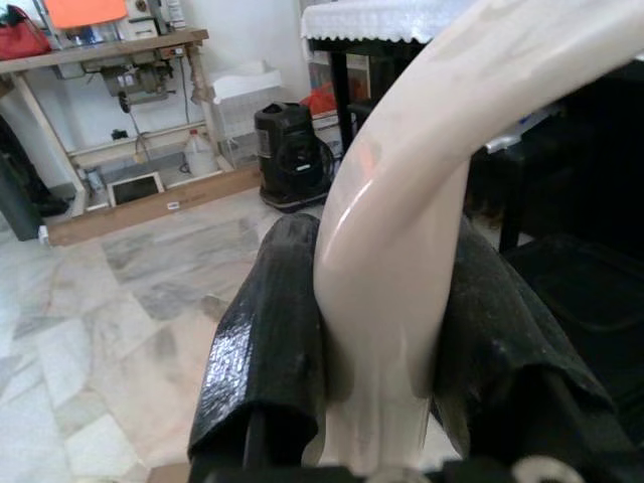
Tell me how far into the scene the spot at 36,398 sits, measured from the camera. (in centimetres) 102.5 centimetres
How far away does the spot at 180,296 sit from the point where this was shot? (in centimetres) 130.0 centimetres
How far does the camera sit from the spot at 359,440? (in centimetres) 7.6 centimetres
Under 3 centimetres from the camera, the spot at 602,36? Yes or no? no
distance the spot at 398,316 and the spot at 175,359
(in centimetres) 114.2 centimetres
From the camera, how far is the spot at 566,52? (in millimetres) 66 millimetres
